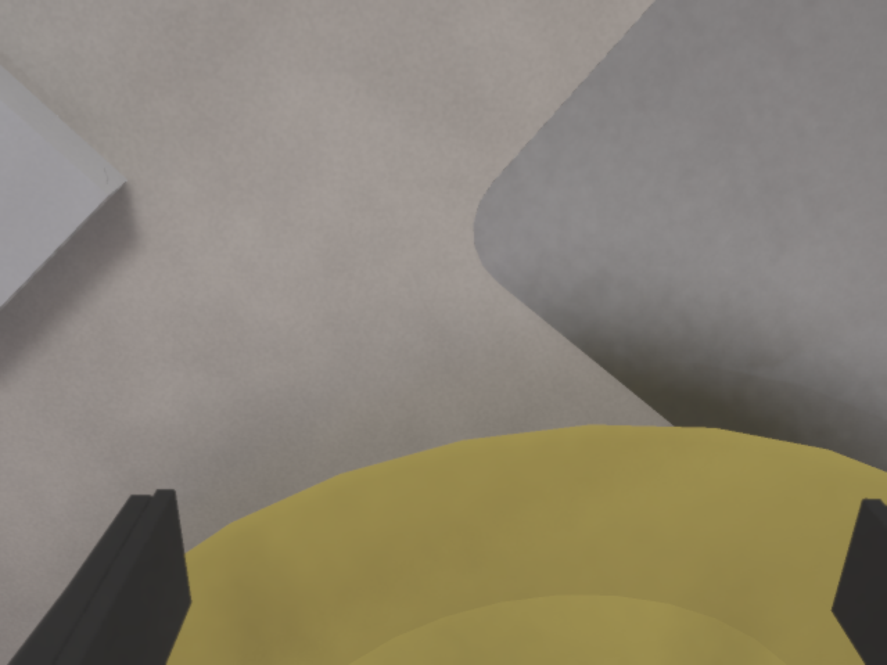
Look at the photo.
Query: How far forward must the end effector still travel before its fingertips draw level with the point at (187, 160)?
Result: 4.8cm.
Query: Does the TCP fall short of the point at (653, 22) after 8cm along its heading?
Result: Nope.
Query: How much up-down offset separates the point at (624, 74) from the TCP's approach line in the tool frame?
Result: Up by 5.2cm.
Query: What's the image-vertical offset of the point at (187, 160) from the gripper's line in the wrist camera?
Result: Up by 3.9cm.
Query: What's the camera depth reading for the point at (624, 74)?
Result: 12.3cm.
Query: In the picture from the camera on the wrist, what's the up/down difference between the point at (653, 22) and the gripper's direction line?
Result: Up by 6.0cm.
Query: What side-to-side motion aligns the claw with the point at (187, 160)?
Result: Left by 5.0cm.
